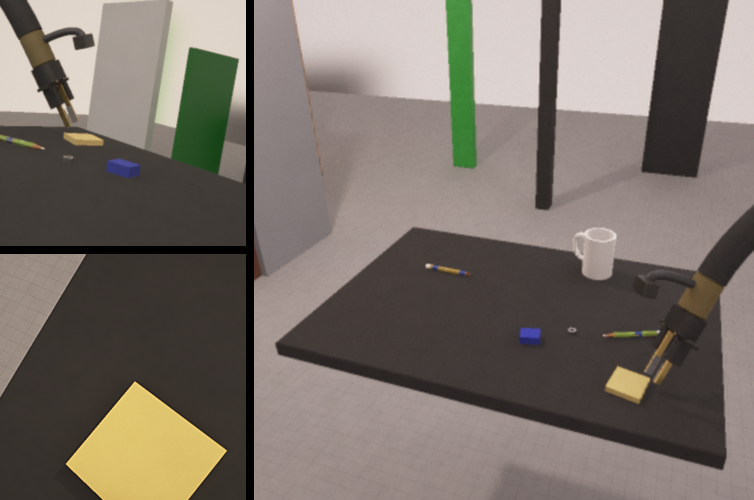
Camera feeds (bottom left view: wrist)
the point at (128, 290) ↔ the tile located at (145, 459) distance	10 cm
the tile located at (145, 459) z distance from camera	15 cm
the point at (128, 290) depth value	19 cm
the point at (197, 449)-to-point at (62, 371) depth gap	3 cm
